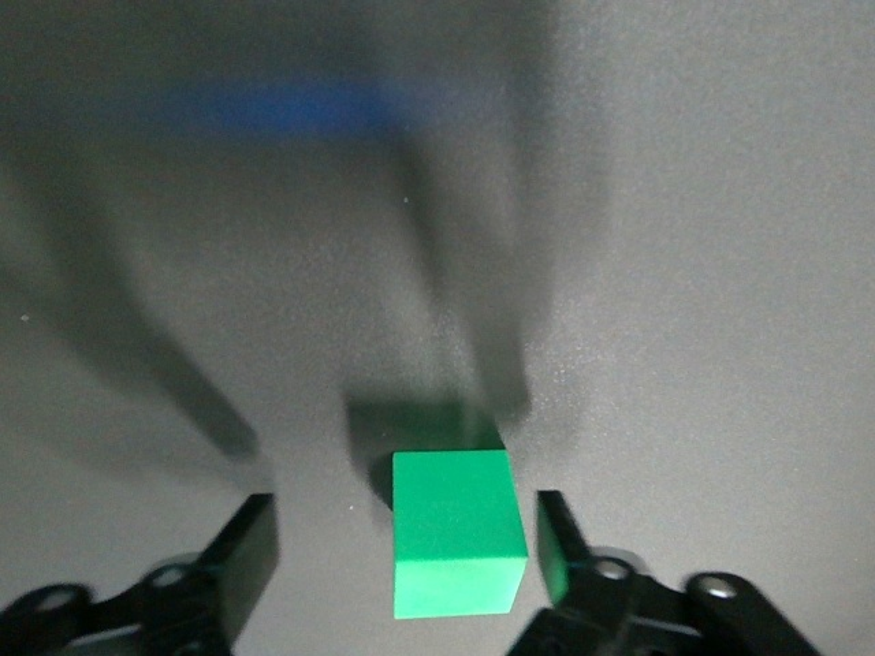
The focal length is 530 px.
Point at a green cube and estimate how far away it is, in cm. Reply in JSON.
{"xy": [460, 539], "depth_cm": 14.1}
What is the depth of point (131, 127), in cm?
9.3
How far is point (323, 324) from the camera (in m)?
0.123
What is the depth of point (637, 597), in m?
0.103
